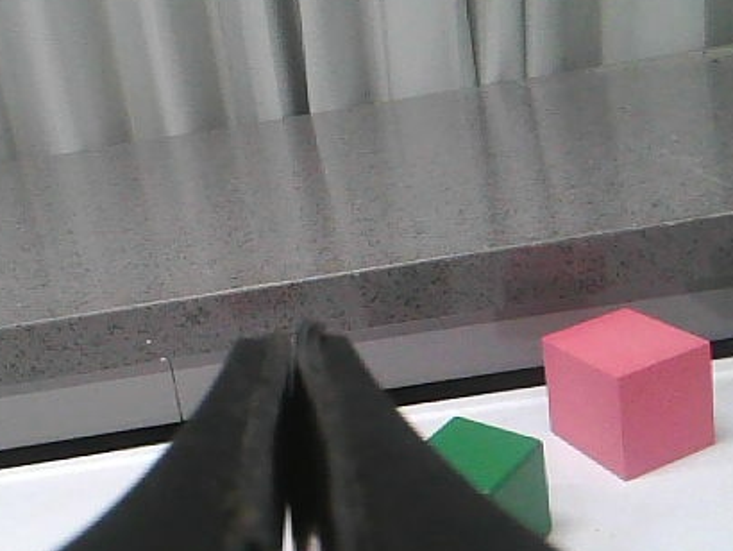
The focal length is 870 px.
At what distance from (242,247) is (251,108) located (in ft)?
1.861

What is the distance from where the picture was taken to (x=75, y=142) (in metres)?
1.105

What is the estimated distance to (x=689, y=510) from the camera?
0.448 meters

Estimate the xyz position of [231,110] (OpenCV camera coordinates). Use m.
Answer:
(-0.180, -0.221, 1.149)

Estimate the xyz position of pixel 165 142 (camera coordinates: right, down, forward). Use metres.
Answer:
(-0.259, -0.171, 1.104)

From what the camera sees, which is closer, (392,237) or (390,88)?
(392,237)

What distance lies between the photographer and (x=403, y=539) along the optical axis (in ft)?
0.233

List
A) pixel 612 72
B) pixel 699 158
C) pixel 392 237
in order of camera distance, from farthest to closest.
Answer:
pixel 612 72 > pixel 699 158 > pixel 392 237

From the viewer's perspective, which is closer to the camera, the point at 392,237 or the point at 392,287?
the point at 392,287

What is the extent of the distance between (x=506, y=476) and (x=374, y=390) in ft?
1.072

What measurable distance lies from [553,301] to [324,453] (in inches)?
18.84

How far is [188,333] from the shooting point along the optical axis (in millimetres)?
542

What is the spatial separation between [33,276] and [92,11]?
0.589 meters

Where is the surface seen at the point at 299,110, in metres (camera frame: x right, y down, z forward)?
(-0.088, -0.218, 1.142)

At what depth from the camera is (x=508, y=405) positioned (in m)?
0.554

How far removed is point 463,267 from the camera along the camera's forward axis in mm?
539

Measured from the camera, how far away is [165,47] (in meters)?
1.078

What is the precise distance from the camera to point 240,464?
0.083 metres

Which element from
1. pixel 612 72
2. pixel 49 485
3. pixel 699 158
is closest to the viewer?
pixel 49 485

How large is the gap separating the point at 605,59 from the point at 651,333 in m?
0.725

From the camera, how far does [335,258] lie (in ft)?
1.844

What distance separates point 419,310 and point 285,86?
64.5 centimetres

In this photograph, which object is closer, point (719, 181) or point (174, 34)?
point (719, 181)
